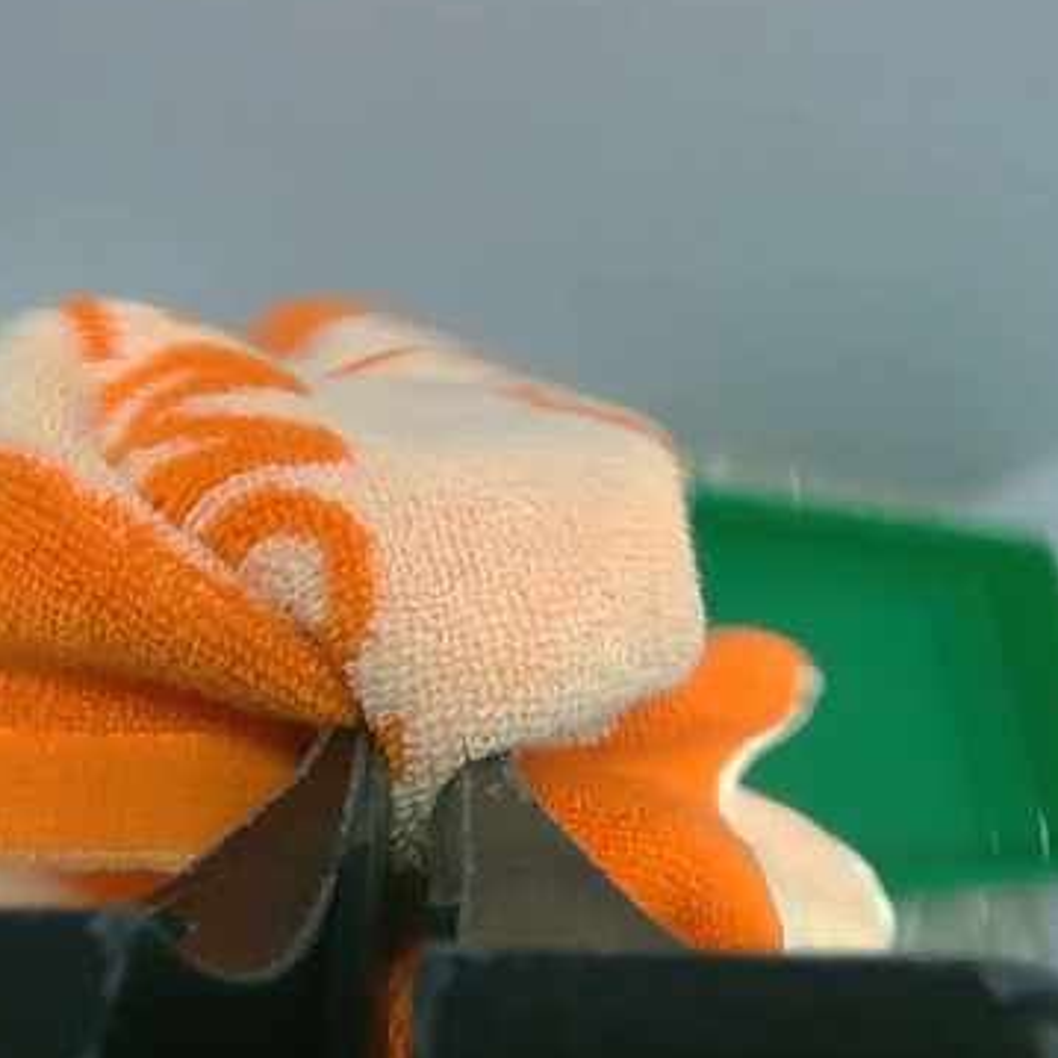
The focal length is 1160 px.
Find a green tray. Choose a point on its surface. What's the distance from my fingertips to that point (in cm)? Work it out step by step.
Where the fingertips would meet: at (433, 716), depth ≈ 14.9 cm
Green tray: at (950, 750), depth ≈ 80.9 cm
Ahead = object depth - fingertip depth = 80.9 - 14.9 = 66.0 cm
Right of the fingertips ≈ 33.8 cm
Down from the fingertips ≈ 10.2 cm
Straight-line distance = √(ahead² + right² + down²) = √(66.0² + 33.8² + 10.2²) = 74.8 cm
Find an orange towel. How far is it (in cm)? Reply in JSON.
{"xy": [172, 549], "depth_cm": 13.4}
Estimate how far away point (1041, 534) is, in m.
0.864
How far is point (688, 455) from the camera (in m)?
0.775
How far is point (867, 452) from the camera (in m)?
0.806
